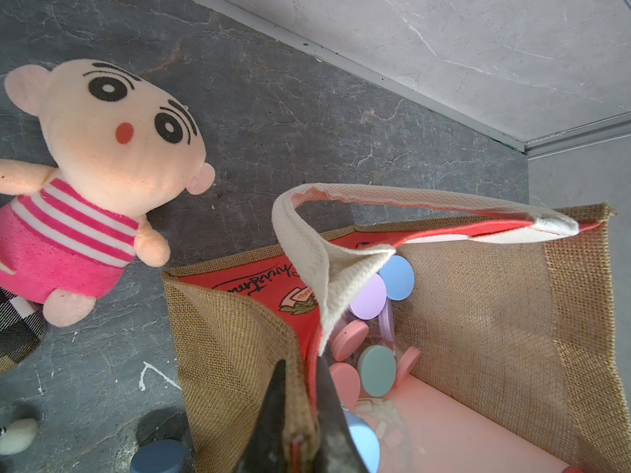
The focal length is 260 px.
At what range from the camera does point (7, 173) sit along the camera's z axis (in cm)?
16.2

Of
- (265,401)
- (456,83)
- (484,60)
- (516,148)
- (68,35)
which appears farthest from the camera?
(516,148)

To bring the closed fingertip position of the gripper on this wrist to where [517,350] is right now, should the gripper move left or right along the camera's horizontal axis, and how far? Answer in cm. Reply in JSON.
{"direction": "right", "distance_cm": 16.3}

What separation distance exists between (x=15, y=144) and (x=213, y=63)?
198mm

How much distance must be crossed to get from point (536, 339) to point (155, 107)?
32.7 cm

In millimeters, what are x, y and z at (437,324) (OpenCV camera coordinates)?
(121, 82, 275)

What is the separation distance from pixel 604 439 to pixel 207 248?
33.5 centimetres

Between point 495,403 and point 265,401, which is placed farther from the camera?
point 495,403

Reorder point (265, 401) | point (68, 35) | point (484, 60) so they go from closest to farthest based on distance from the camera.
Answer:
point (265, 401)
point (68, 35)
point (484, 60)

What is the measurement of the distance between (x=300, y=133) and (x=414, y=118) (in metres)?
0.228

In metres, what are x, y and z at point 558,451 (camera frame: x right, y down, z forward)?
(0.176, 0.146, 0.208)

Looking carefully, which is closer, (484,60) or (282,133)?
(282,133)

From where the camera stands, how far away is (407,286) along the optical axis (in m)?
0.285

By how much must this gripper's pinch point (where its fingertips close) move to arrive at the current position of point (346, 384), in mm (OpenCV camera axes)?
(31, 72, 137)

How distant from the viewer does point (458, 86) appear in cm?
46.0

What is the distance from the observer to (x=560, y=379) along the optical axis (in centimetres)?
19.8

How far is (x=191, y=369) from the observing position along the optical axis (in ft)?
0.771

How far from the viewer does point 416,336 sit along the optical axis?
0.963 feet

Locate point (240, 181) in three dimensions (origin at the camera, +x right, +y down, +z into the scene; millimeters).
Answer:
(-88, -61, 304)

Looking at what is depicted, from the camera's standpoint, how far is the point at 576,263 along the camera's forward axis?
7.09 inches

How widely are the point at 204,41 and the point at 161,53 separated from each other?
51 mm

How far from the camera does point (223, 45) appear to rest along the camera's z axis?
11.71 inches

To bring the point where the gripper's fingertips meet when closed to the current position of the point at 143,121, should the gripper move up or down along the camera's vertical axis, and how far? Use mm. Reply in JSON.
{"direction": "up", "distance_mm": 126}

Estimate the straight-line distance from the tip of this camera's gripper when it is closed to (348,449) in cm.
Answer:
3.6

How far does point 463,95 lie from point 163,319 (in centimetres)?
57.4

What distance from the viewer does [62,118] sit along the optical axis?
0.162 m

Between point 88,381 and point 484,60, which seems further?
point 484,60
